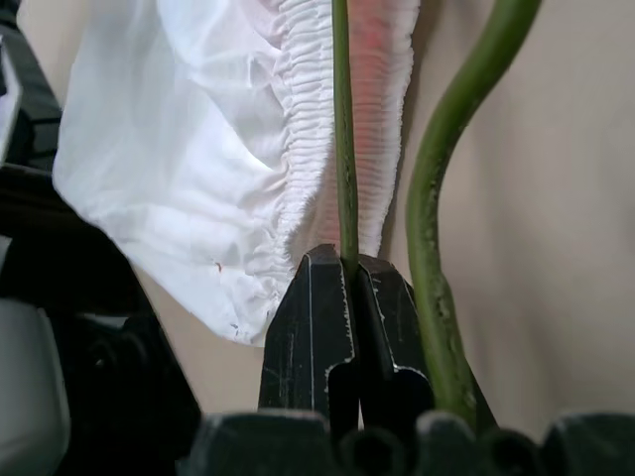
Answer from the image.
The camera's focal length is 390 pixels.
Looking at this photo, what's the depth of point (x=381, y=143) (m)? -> The depth is 0.140 m.
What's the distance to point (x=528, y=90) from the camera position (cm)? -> I'd say 12.6 cm.
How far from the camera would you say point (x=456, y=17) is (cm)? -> The camera is 13.7 cm from point (x=456, y=17).
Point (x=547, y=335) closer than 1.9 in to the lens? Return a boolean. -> False
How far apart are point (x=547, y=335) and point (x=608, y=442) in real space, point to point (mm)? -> Somewhere around 84 mm.
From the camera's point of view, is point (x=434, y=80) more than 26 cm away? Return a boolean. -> False
